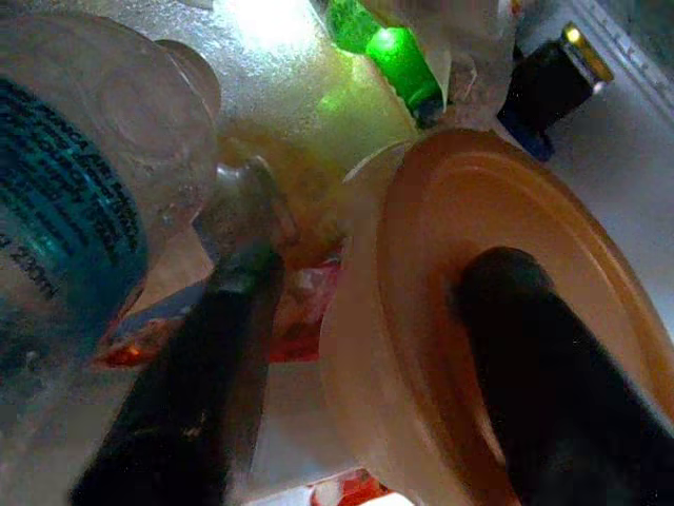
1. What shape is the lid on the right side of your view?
The lid is round.
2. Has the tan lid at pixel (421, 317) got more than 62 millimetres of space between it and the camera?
Yes
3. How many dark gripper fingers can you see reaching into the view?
Two dark gripper fingers are visible.
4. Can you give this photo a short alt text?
Gripper at a lidded container among cluttered items
